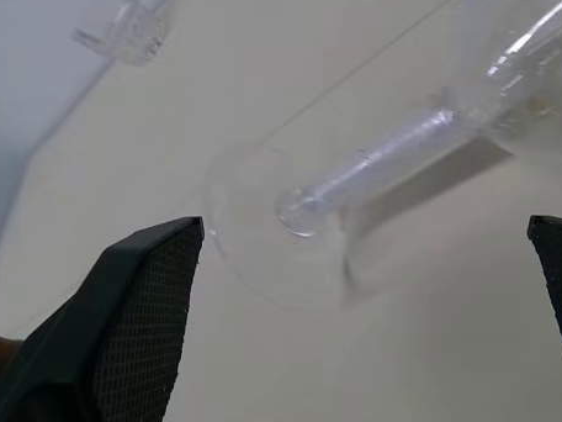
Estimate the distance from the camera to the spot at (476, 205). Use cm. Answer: 16.8 cm.
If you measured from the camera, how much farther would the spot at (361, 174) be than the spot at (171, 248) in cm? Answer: 12.5 cm.
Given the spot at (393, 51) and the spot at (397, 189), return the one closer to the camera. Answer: The spot at (397, 189).
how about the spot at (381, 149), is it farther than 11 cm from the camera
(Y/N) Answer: Y.
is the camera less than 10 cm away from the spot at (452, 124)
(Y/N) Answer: N.
